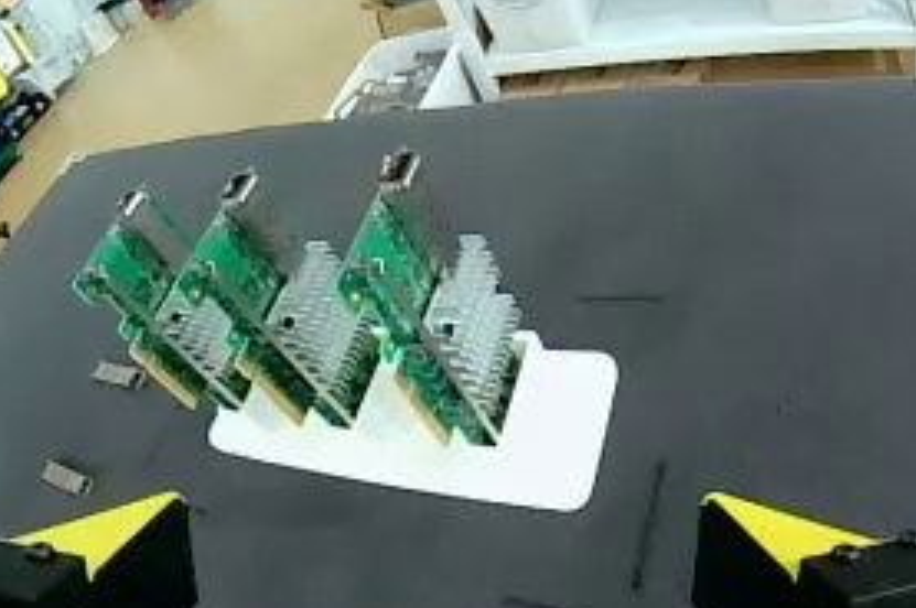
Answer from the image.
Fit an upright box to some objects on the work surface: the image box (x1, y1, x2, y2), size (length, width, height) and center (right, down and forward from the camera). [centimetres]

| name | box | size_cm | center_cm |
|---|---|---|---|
| small grey metal piece | [427, 235, 522, 436] | [4.9, 1.3, 9.6] | [1.7, 2.4, 29.1] |

